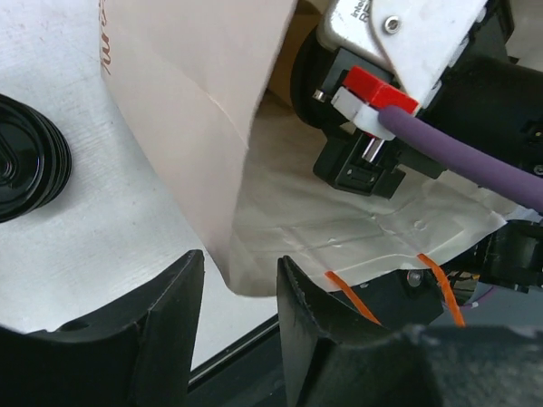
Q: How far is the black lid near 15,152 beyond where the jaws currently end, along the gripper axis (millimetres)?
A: around 115 millimetres
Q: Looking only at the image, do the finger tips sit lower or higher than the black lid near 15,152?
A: lower
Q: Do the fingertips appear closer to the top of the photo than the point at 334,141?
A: no
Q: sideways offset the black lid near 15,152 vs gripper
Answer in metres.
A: left 0.167 metres
